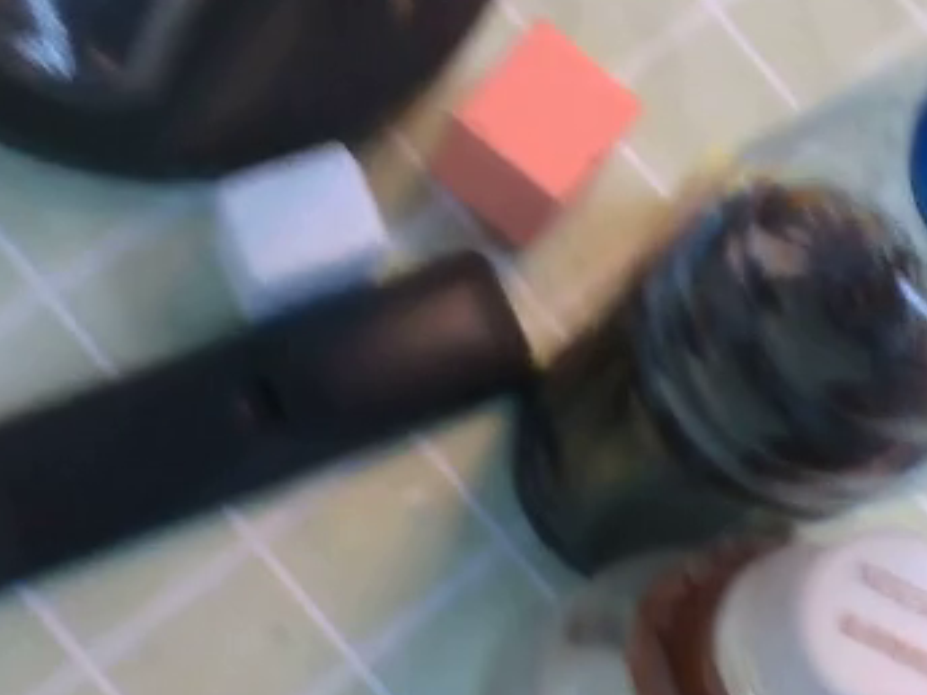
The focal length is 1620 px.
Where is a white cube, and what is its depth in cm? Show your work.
Position in the image: (300, 219)
Edges: (220, 255), (373, 202)
Apparent size = sqrt((373 - 220)^2 + (255 - 202)^2) = 162 px
Actual size: about 3.8 cm
Depth = focal length * actual size / apparent size = 1620 * 3.8 / 162 = 38.0 cm
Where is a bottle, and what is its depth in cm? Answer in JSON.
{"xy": [898, 273], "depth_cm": 24.2}
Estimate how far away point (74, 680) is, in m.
0.375
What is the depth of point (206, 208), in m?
0.405
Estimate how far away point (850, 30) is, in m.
0.452
